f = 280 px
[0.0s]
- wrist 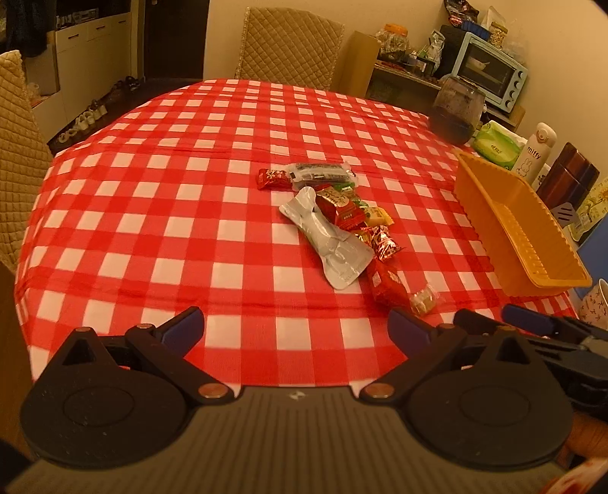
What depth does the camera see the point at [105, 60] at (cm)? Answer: 174.3
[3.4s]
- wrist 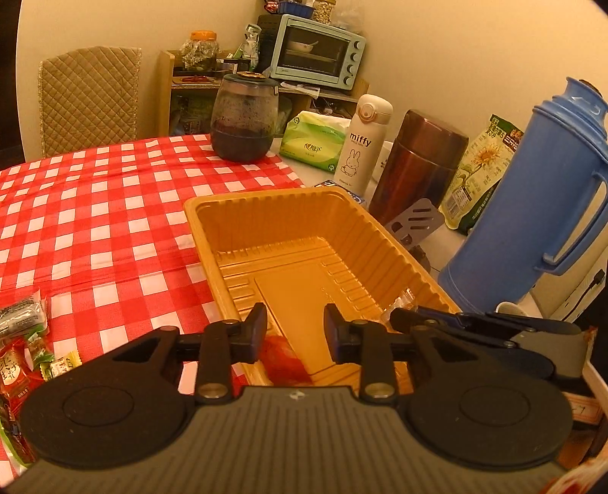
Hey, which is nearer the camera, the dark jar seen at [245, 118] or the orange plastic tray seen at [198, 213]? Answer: orange plastic tray
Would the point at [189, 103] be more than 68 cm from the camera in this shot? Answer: yep
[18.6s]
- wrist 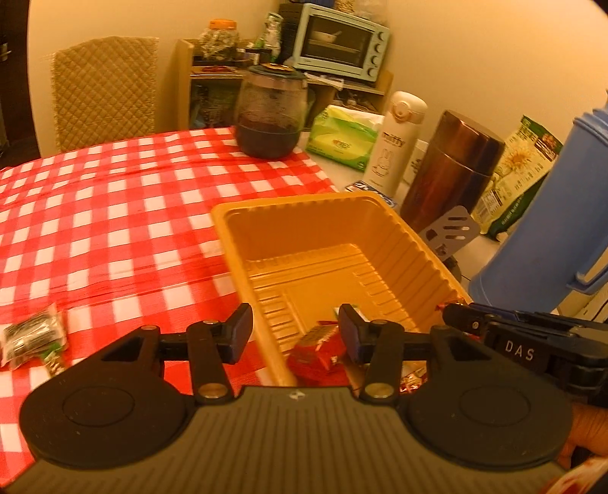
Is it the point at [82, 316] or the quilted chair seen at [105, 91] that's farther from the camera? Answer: quilted chair seen at [105, 91]
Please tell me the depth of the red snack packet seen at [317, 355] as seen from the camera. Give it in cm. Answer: 20.8
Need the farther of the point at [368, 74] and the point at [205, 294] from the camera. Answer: point at [368, 74]
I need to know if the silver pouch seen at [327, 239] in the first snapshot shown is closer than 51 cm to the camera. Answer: yep
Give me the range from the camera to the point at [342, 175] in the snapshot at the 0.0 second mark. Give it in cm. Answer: 35.1
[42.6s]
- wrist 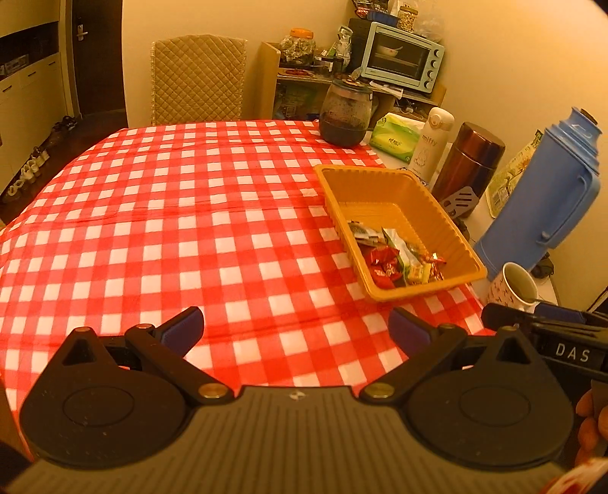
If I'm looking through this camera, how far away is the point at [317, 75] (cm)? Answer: 110.3
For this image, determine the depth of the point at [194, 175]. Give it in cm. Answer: 51.9
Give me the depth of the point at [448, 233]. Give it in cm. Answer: 42.7
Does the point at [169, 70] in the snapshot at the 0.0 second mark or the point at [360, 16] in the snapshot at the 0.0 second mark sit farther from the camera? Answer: point at [169, 70] in the snapshot at the 0.0 second mark
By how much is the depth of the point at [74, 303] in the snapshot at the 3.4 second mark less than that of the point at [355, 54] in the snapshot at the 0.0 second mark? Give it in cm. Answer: 88.3
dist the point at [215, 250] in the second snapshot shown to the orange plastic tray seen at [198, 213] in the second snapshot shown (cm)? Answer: 5.3
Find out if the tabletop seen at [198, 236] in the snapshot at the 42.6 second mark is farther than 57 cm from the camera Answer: nope
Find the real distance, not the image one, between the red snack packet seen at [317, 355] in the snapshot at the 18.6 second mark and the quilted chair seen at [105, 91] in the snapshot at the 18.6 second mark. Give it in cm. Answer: 111.2
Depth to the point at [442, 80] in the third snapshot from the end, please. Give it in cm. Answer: 85.8
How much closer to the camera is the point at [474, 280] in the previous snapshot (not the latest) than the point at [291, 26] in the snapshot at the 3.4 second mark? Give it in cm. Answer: 55.3
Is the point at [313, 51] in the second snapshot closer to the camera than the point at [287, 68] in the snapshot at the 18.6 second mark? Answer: nope
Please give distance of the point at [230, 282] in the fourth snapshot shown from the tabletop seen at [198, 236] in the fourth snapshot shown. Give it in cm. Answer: 9.8
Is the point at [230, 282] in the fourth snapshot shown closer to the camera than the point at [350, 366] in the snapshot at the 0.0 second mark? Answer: nope
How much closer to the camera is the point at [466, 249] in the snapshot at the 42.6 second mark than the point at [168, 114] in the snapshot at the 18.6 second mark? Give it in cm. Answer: 73.7
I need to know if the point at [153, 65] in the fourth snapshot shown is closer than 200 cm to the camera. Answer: yep
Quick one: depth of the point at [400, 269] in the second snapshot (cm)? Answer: 30.0
